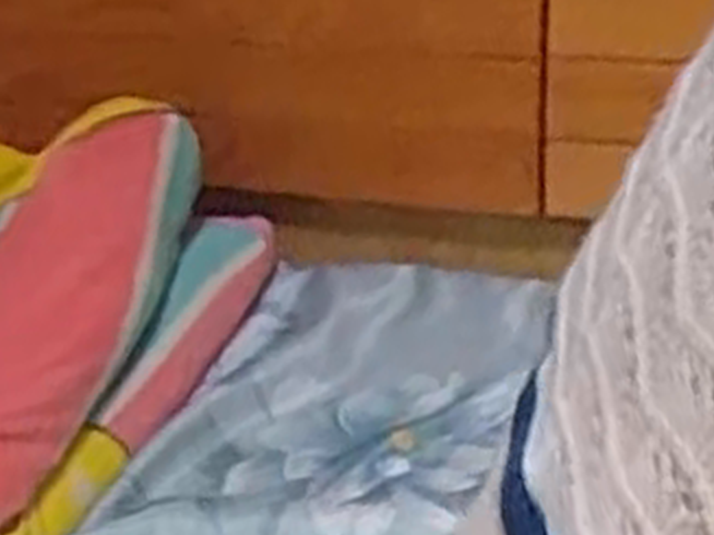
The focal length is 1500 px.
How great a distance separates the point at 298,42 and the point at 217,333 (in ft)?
0.700

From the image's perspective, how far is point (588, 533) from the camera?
23.6 cm

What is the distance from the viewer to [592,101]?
3.486ft

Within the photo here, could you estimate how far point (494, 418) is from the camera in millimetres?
970

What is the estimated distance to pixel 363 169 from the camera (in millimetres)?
1099

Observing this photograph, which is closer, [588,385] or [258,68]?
[588,385]

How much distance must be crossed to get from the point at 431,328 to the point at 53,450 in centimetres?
31.8

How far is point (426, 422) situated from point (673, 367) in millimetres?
770

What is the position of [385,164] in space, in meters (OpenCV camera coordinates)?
(0.019, -0.073, 1.087)

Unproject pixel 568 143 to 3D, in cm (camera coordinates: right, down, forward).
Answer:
(14.7, -8.6, 108.0)

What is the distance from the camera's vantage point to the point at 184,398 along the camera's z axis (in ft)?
3.323

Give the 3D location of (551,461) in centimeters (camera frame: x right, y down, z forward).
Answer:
(3.2, 3.2, 25.0)

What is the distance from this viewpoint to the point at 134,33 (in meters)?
1.110

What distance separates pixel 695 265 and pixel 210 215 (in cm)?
93.6

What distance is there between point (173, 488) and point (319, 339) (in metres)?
0.191

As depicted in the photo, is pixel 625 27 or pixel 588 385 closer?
pixel 588 385

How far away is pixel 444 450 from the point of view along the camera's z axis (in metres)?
0.949

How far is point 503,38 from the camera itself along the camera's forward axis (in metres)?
1.053

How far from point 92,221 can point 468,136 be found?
0.888 ft

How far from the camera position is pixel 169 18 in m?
1.102
